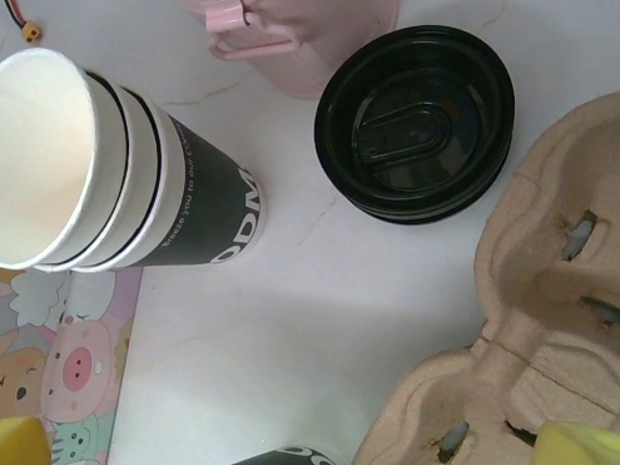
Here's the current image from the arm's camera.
**Seen from in front of a backlit sign showing this photo, does the brown cardboard carrier appear to the left or right of the black lid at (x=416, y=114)?
a: left b: right**
b

**If the robot pushed the brown cardboard carrier sideways toward the black lid, would it push to the right or left, as seen by the camera?
a: right b: left**
b

**If this image were a map with north pointing down, which of the brown cardboard carrier or the black lid would lie further north?
a: the black lid b: the brown cardboard carrier**
b

